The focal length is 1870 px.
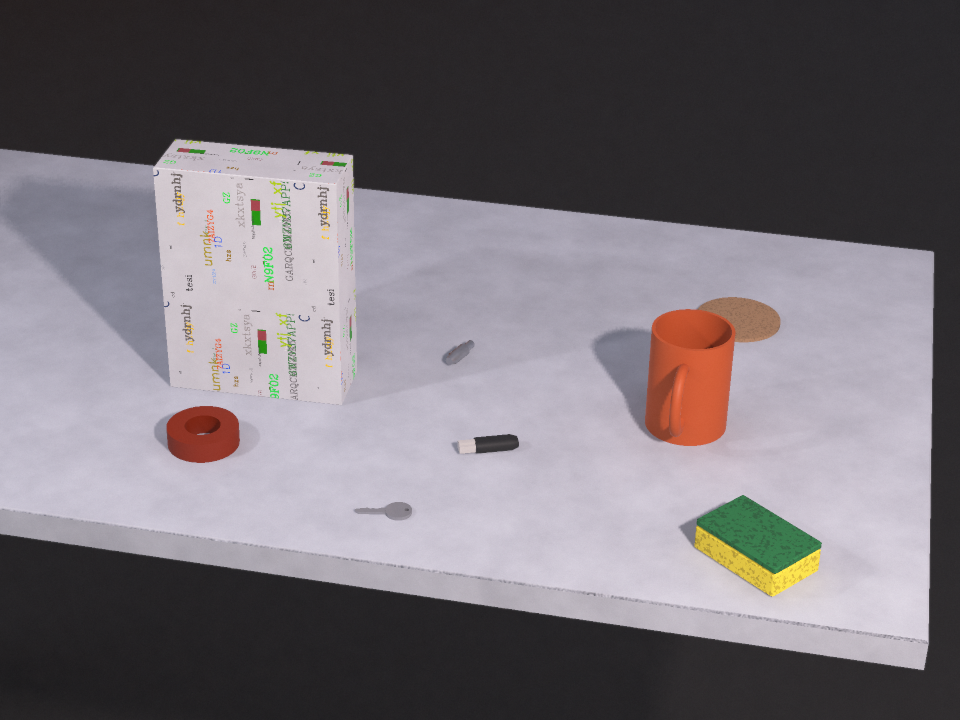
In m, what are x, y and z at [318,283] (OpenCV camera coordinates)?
(-0.145, -0.069, 1.680)

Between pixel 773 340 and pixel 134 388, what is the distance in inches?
24.62

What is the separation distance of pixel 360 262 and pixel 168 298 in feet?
1.04

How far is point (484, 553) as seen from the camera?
1551mm

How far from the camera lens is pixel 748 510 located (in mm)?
1559

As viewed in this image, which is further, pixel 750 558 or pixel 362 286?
pixel 362 286

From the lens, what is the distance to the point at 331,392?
5.701ft

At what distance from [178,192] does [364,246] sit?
1.274 ft

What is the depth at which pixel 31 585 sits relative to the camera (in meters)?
2.79

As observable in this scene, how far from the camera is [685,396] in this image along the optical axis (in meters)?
1.67

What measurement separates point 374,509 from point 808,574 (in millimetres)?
367

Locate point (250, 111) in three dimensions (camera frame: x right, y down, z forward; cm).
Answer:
(-52.8, -57.2, 431.3)

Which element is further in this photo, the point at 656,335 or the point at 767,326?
the point at 767,326

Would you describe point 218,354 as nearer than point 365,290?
Yes

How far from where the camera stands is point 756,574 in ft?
4.96

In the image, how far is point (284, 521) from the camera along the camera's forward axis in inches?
62.41

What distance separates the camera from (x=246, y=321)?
171.4 cm
